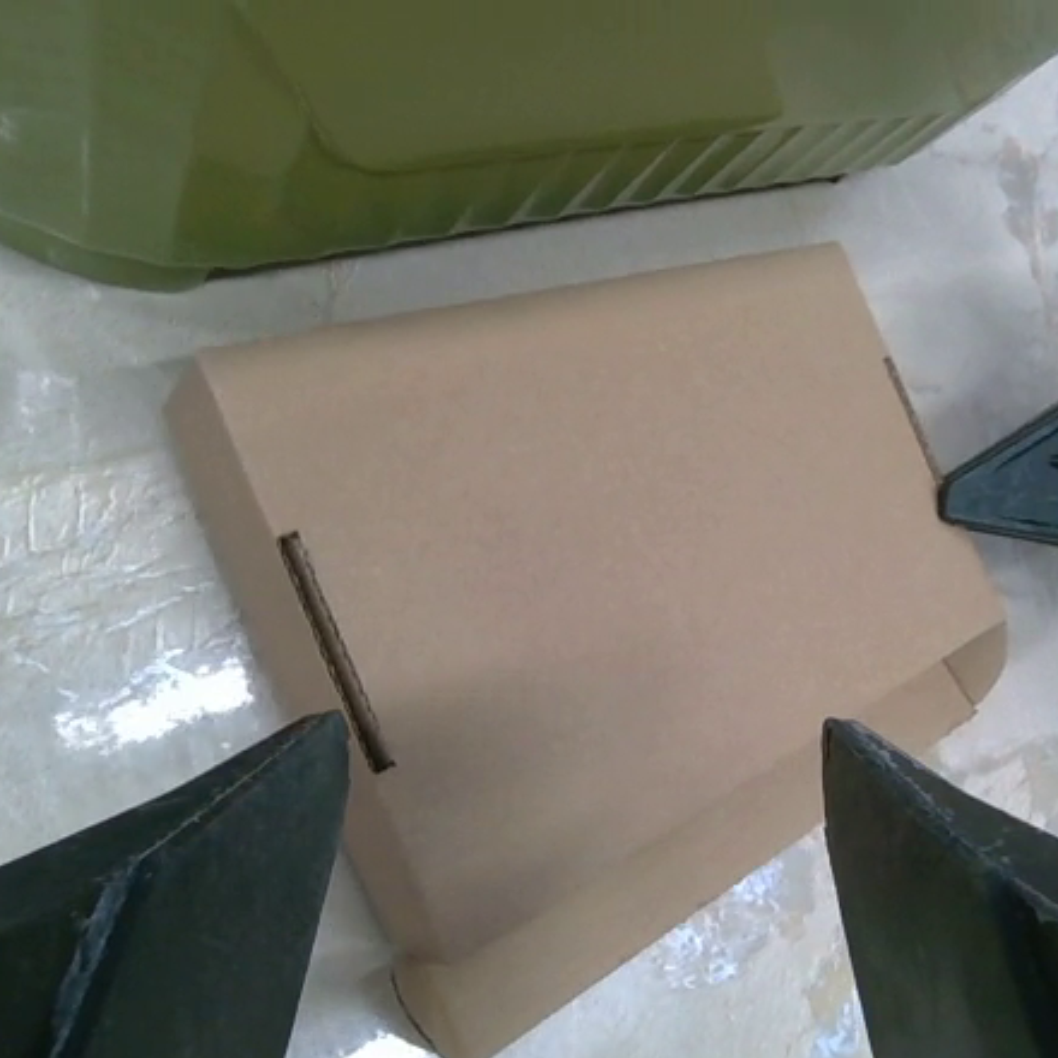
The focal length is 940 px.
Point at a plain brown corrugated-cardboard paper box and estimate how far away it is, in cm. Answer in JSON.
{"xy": [587, 539], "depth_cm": 20.9}
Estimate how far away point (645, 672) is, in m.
0.211
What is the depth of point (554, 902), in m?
0.187
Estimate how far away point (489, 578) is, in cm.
19.4
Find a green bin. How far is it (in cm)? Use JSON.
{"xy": [145, 143], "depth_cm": 15.1}
